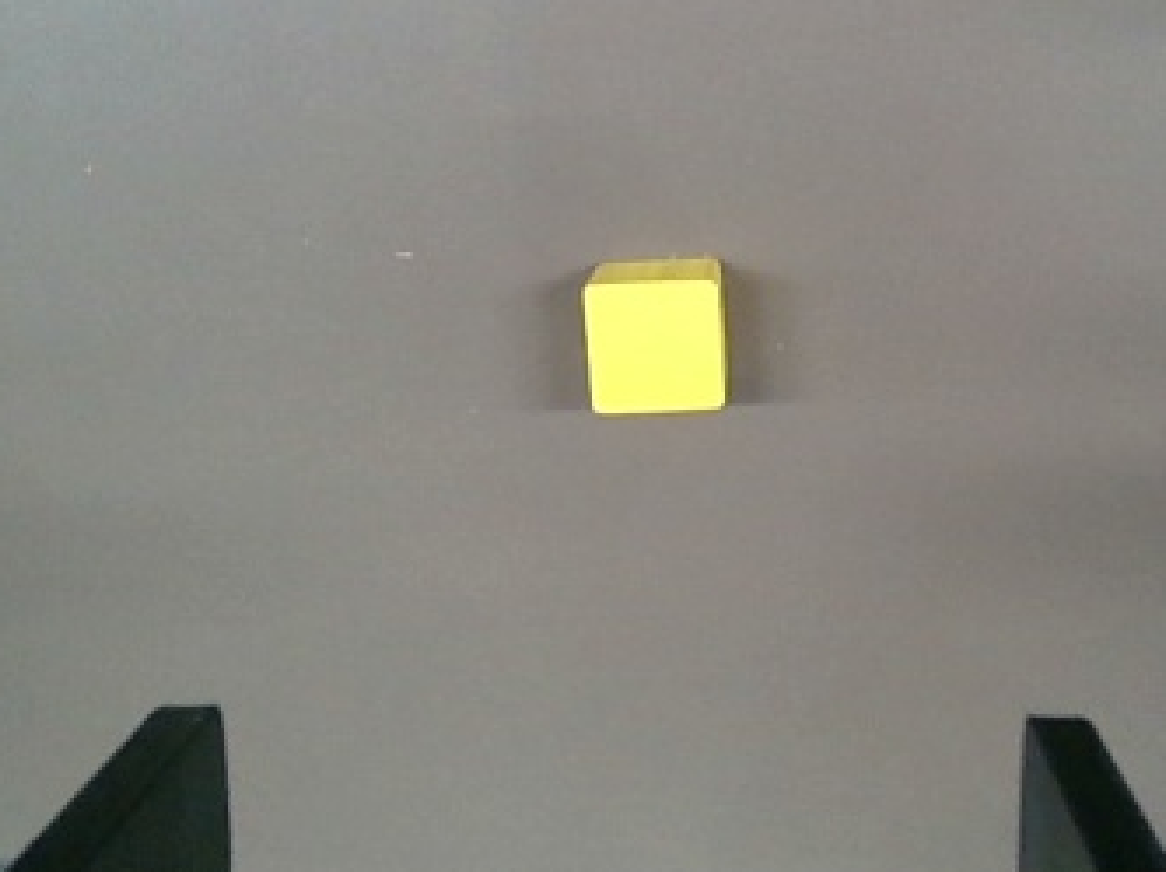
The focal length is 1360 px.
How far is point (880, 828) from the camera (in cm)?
57.9
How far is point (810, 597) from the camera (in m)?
0.563
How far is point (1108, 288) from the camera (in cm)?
53.8
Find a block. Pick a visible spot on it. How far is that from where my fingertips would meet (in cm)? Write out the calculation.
Where the fingertips would meet: pixel (637, 751), depth ≈ 16.4 cm
Block: pixel (656, 337), depth ≈ 49.5 cm
Forward = object depth - fingertip depth = 49.5 - 16.4 = 33.1 cm
Right of the fingertips ≈ -1.5 cm
Down from the fingertips ≈ -3.0 cm
Straight-line distance = sqrt(forward^2 + right^2 + down^2) = sqrt(33.1^2 + (-1.5)^2 + (-3.0)^2) = 33.3 cm
